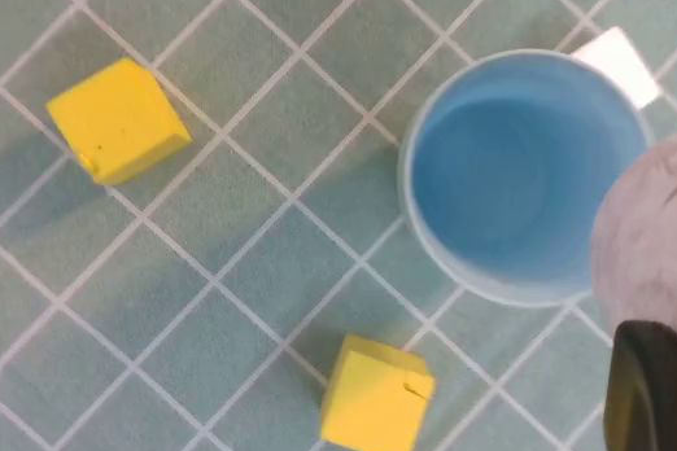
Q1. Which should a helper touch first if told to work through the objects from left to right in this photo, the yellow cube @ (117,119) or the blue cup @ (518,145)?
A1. The yellow cube

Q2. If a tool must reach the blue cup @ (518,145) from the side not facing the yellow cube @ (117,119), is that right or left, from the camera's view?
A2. Right

